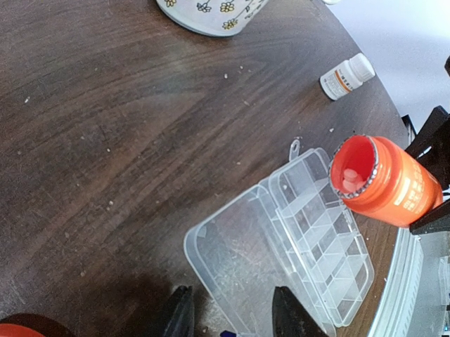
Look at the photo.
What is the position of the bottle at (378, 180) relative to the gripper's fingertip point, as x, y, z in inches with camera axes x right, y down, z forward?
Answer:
3.2, -2.0, 0.9
